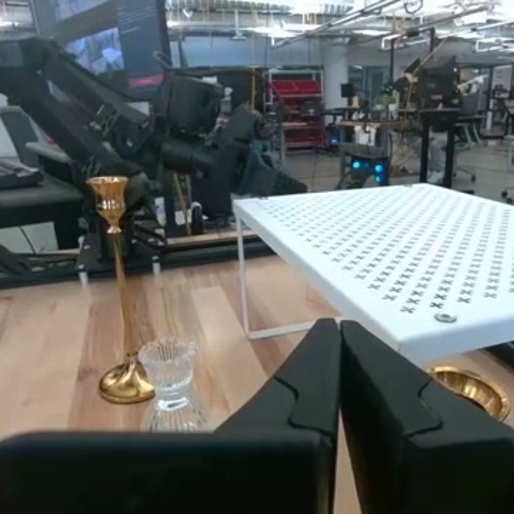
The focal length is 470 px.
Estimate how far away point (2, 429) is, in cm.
37.3
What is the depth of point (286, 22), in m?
4.213
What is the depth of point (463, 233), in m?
0.337
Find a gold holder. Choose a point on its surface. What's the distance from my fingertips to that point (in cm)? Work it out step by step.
Where the fingertips would meet: pixel (340, 339), depth ≈ 10.9 cm
Gold holder: pixel (124, 386), depth ≈ 41.3 cm
Forward = object depth − fingertip depth = 41.3 − 10.9 = 30.4 cm
Right of the fingertips ≈ -16.2 cm
Down from the fingertips ≈ 9.4 cm
Distance = √(forward² + right² + down²) = √(30.4² + (-16.2)² + 9.4²) = 35.7 cm
